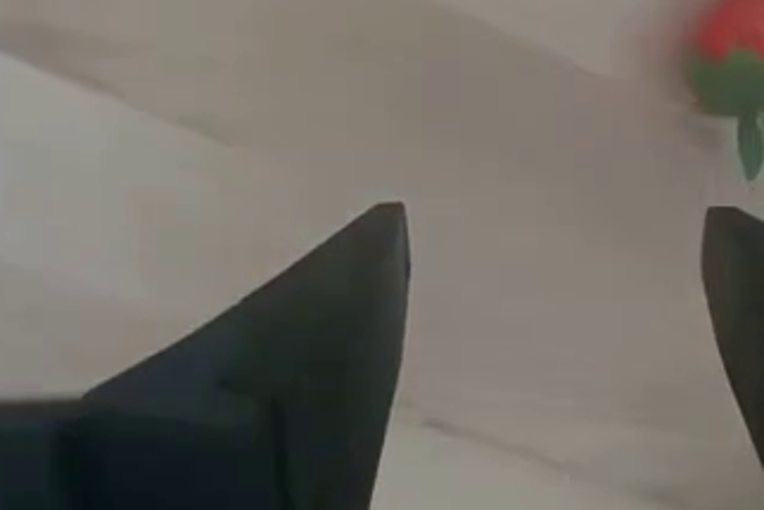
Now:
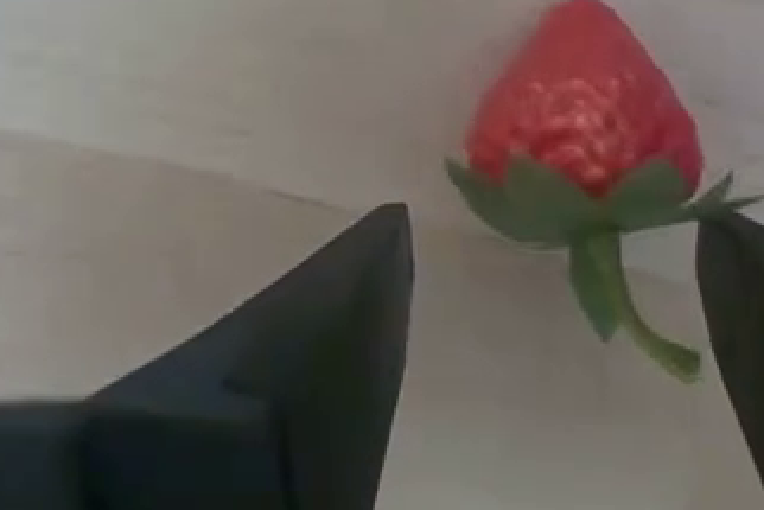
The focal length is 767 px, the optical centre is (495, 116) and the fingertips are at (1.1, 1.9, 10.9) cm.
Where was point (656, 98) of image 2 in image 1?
out of view
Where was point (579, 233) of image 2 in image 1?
[753, 105]
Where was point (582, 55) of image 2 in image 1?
out of view
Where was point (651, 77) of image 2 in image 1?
out of view
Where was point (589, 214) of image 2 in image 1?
out of view
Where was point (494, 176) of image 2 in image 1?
[719, 56]
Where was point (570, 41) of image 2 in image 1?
out of view
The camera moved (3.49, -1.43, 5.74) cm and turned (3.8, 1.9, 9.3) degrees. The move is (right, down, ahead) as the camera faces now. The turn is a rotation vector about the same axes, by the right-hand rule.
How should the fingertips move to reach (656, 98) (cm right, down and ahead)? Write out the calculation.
Match in image 1: out of view, so can't triangulate
Depth by eye ≈ 10.1 cm
Right of the camera = (x − centre x) × depth / focal length = (656 − 495) × 10.1 / 767 = 2.1 cm
Down from the camera = (y − centre y) × depth / focal length = (98 − 116) × 10.1 / 767 = -0.2 cm
From the fingertips = (right, down, depth) − fingertips = (2.1, -0.2, 10.1) − (1.1, 1.9, 10.9) = (1.0, -2.1, -0.8) cm
Is that point where the fingertips would close? no
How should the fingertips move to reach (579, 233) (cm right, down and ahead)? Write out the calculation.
Match in image 1: (753, 105)
Lens distortion: small
Corrected for the turn = (753, 105) rotated by (-3.8, -1.9, -9.3) degrees = (724, 116)
Parallax in x = 724 − 579 = 145 px
Pixels from centre = 724 − 495 = 229 px
Depth = (focal length × move right − pixels from centre × move ahead) / parallax = (767 × 3.49 − 229 × 5.74) / 145 = (2676.83 − 1314.46) / 145 = 1362.37 / 145 = 9.4 cm
Right of the camera = (x − centre x) × depth / focal length = (579 − 495) × 9.4 / 767 = 1.0 cm
Down from the camera = (y − centre y) × depth / focal length = (233 − 116) × 9.4 / 767 = 1.4 cm
From the fingertips = (right, down, depth) − fingertips = (1.0, 1.4, 9.4) − (1.1, 1.9, 10.9) = (-0.1, -0.5, -1.5) cm
Is that point where the fingertips would close? yes
